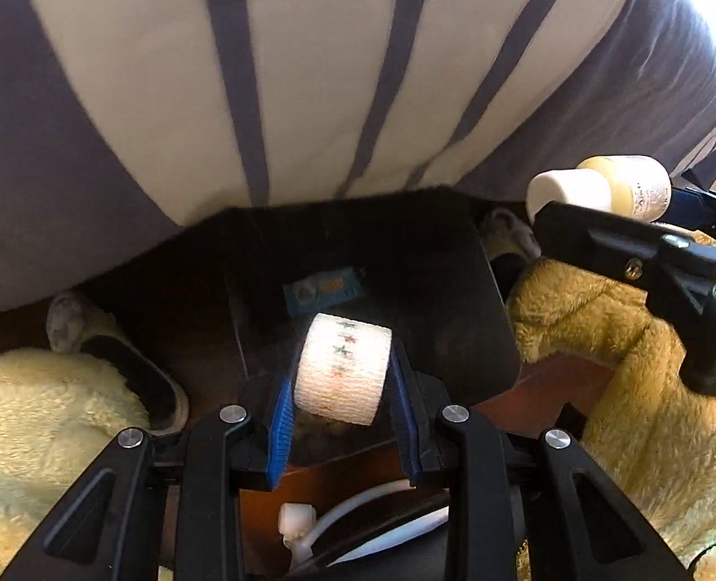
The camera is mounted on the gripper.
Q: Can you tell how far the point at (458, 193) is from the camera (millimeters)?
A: Maybe 266 mm.
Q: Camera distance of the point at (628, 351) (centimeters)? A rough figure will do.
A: 24 cm or so.
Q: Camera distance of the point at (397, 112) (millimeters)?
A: Close to 129 mm.
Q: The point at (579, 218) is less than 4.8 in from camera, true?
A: yes
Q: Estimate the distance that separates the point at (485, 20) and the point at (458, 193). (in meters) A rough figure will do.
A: approx 0.19 m
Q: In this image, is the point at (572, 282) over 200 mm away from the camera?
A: yes
